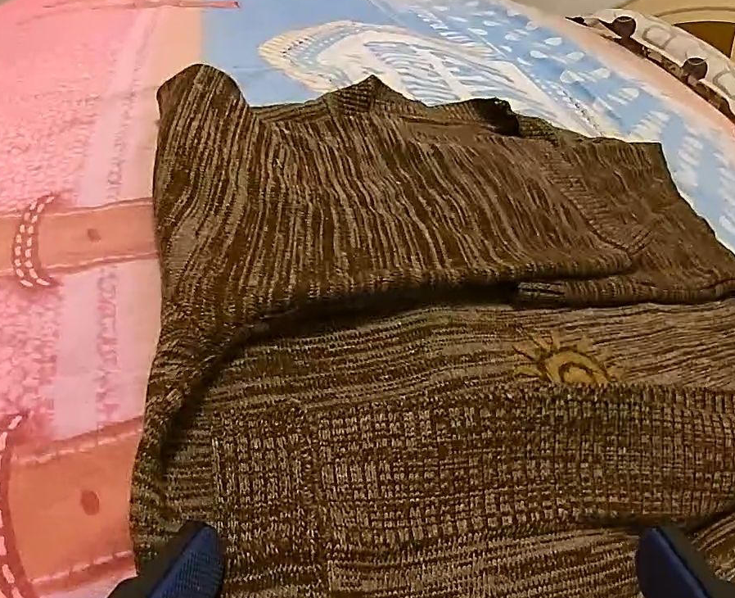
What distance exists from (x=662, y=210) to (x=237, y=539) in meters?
0.341

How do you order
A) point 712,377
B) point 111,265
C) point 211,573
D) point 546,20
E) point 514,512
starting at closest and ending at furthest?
point 211,573 → point 514,512 → point 111,265 → point 712,377 → point 546,20

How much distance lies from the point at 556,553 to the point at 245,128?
0.218m

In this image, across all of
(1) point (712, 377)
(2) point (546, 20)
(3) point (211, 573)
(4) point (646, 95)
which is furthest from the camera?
(2) point (546, 20)

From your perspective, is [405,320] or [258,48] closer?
[405,320]

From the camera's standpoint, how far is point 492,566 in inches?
4.64

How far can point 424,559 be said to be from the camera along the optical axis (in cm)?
11.7

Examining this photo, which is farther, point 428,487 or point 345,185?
point 345,185

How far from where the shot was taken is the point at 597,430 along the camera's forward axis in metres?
0.148

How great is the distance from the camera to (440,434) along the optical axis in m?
0.144

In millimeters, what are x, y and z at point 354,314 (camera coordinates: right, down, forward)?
(-4, 5, 175)

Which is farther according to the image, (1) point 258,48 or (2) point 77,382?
(1) point 258,48

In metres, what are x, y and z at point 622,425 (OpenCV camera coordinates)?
(0.085, 0.040, 0.149)

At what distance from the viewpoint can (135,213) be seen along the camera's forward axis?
0.195 meters

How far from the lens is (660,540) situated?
0.281 ft

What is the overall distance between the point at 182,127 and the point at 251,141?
0.034 m

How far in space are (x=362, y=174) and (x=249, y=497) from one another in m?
0.166

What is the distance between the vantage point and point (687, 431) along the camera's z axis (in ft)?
0.482

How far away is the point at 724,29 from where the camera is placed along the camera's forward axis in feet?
4.012

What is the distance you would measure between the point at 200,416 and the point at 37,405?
0.052m

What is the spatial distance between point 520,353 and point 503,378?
0.058 ft

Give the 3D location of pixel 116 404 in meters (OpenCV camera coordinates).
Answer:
(-0.074, 0.027, 0.132)

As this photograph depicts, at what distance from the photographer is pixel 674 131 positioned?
0.583 metres
